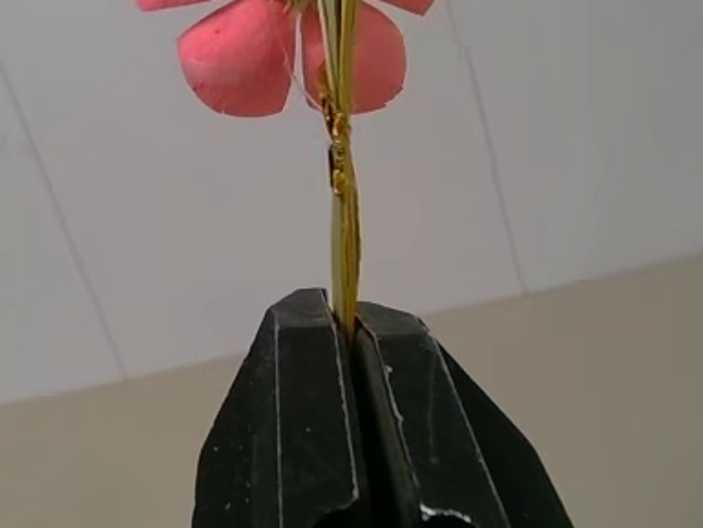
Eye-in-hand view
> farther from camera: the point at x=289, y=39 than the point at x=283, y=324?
yes
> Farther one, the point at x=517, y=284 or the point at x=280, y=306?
the point at x=517, y=284
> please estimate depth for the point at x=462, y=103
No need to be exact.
61 cm
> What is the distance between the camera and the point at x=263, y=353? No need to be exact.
8 cm
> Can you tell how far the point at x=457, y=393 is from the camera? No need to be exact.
7 cm
